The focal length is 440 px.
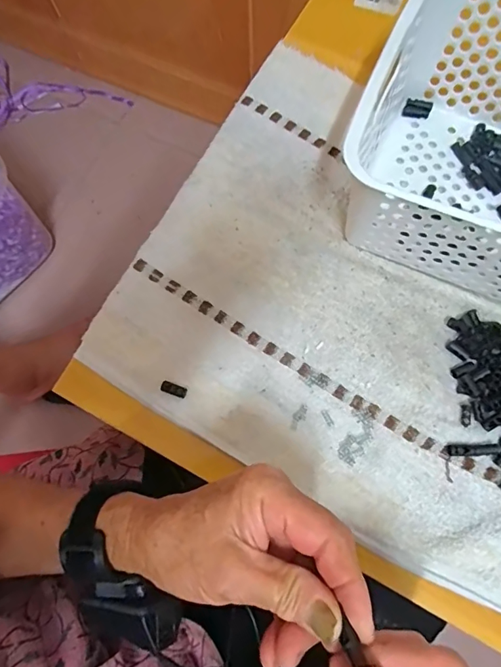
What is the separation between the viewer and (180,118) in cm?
98.9

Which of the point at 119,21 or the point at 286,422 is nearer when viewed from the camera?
the point at 286,422

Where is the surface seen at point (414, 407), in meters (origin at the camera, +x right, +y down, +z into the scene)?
(0.133, 0.060, 0.361)

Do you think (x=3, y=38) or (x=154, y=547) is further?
(x=3, y=38)

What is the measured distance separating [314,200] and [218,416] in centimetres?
21.6

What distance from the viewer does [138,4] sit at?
1129 mm

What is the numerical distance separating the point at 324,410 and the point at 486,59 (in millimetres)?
327

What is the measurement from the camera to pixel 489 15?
1.139 ft

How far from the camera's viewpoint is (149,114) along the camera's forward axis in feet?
3.318

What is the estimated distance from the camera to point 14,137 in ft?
3.158

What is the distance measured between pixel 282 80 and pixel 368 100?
18.4cm

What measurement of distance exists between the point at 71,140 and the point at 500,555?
41.97 inches

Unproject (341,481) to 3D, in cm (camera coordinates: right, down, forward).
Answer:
(7.1, 11.6, 34.7)

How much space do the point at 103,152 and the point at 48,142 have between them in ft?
0.384

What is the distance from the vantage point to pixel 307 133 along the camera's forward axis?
16.93 inches

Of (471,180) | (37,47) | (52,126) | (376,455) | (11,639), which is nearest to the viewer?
(11,639)

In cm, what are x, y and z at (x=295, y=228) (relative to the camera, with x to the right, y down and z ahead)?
(4.1, -9.5, 40.4)

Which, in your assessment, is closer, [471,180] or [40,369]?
[471,180]

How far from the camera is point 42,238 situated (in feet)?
2.878

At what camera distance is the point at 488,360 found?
36.2cm

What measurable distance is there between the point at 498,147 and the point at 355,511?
13.87 inches

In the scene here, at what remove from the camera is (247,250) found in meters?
0.402

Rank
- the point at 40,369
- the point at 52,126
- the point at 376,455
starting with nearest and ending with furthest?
the point at 376,455 < the point at 40,369 < the point at 52,126
